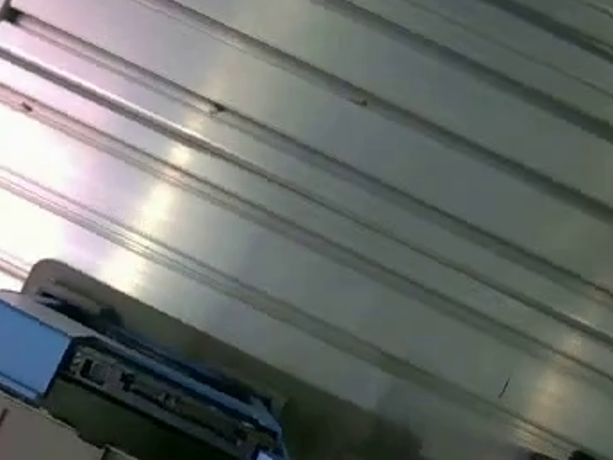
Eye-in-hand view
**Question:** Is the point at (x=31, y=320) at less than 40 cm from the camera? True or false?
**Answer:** True.

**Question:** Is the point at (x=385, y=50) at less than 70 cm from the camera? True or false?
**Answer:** True.

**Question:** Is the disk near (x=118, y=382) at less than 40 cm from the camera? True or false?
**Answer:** True.

